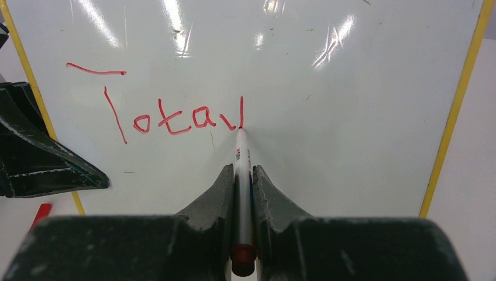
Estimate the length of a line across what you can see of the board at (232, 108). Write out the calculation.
True size ≈ 33.3 cm
Opposite edges: (47, 108), (450, 108)
Apparent size = 450 − 47 = 403 px
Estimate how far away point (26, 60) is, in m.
0.207
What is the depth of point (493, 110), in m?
0.292
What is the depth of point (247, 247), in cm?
8.7
